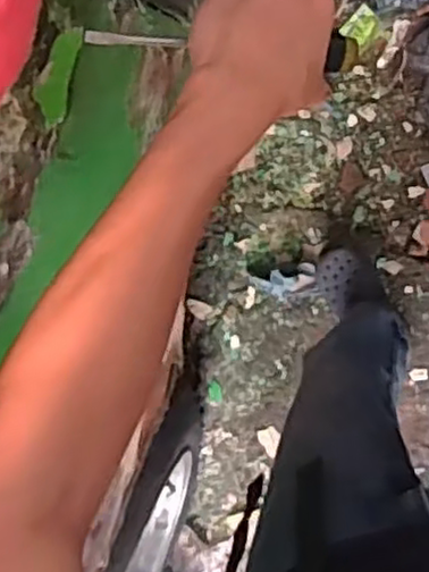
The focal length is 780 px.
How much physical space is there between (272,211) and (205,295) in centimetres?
19.1

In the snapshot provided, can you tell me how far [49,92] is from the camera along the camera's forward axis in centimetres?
43.4

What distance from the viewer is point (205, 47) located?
443 millimetres

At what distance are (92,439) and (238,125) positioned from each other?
17.7 cm

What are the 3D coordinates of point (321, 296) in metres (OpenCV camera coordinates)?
(0.185, 0.015, 1.338)

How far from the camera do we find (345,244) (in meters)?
1.326

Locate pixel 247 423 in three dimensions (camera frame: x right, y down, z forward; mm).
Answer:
(64, 239, 1441)

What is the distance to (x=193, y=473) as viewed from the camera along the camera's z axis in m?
1.463

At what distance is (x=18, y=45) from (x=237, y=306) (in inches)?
43.70

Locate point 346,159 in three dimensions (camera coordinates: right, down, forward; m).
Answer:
(0.227, -0.218, 1.309)

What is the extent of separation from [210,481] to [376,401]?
59.3cm

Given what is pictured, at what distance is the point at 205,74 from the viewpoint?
1.412 ft

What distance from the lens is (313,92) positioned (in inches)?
18.46

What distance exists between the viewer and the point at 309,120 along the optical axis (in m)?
1.309

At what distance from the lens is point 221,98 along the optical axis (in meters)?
0.424

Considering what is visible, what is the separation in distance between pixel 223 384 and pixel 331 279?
11.58 inches

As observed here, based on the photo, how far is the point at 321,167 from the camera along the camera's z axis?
132.0 cm
